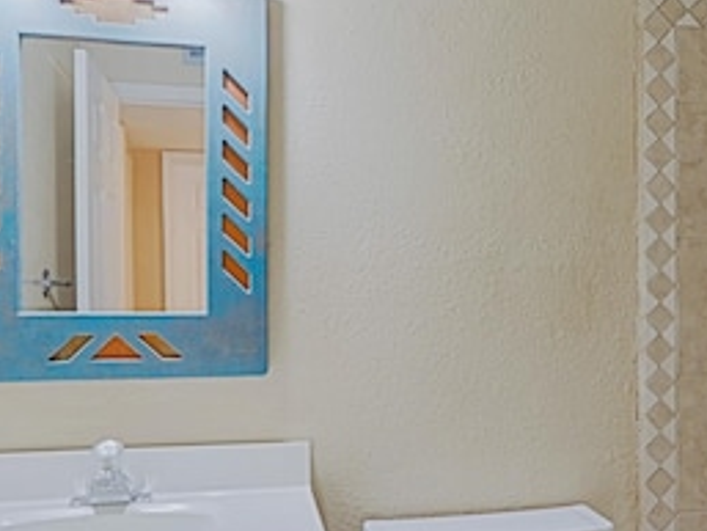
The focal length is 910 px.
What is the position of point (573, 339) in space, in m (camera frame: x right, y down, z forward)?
(0.52, 0.18, 2.09)

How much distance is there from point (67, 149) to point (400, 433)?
0.93 metres

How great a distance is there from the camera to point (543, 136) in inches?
82.7

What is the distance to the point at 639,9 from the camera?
214 centimetres

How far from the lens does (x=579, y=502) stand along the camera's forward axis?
2070mm

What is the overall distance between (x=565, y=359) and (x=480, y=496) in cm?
38

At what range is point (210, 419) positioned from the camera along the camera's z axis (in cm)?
200

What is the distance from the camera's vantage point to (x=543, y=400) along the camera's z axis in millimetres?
2072

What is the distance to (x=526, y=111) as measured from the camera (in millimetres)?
2099

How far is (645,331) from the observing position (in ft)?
6.82

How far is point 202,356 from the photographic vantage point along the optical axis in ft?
6.51

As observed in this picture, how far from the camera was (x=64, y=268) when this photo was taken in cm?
198

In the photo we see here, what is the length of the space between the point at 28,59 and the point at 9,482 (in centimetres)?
86

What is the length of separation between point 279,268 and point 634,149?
2.89 feet

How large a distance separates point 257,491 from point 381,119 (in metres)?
0.86

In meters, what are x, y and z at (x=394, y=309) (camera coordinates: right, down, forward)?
(0.10, 0.10, 2.04)

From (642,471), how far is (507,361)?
426mm

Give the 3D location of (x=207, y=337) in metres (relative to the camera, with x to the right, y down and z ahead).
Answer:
(-0.30, 0.15, 1.98)
